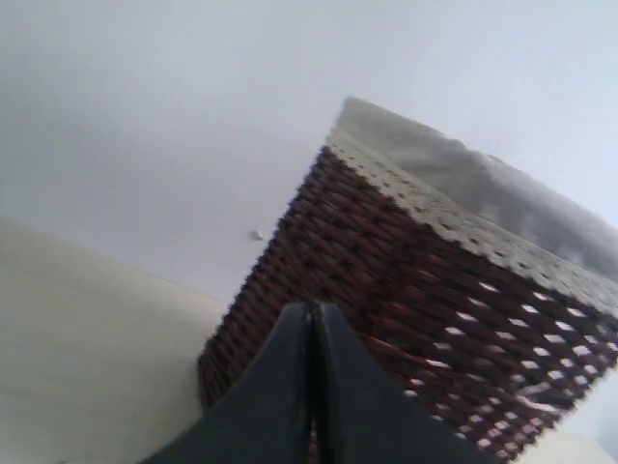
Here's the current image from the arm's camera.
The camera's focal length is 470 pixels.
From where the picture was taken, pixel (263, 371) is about eight centimetres away.
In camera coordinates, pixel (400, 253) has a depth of thirty-six centimetres.
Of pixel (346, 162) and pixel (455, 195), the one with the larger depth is pixel (346, 162).
